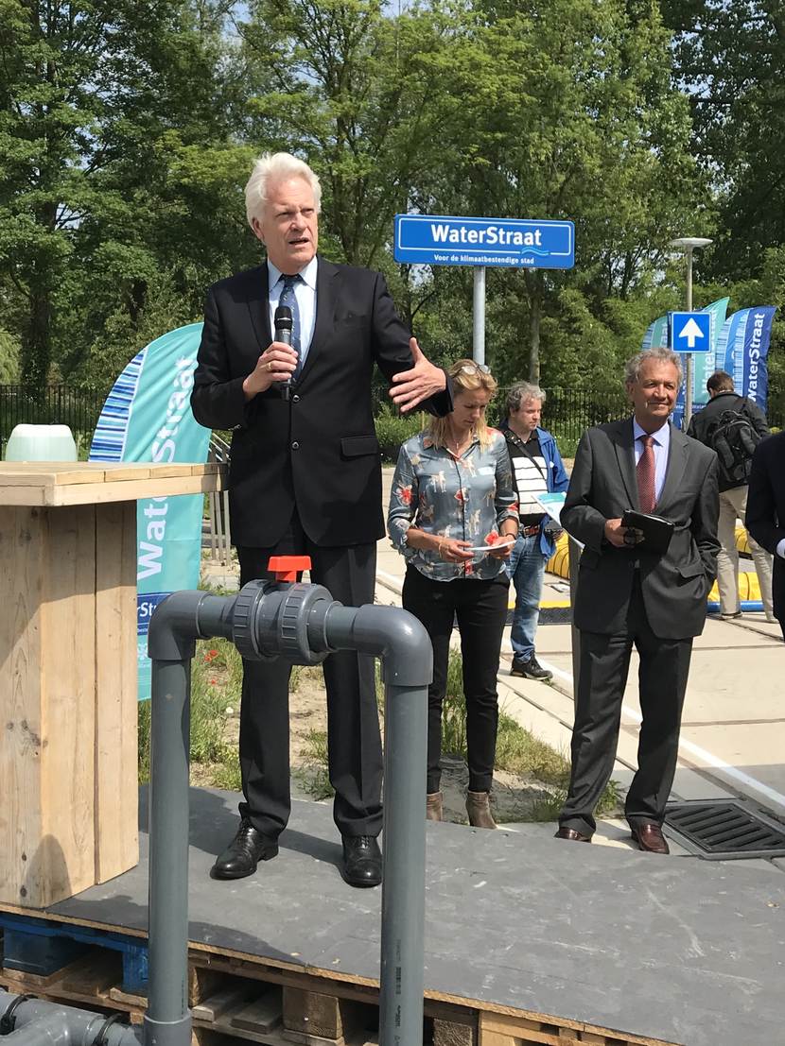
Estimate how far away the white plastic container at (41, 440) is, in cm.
493.0
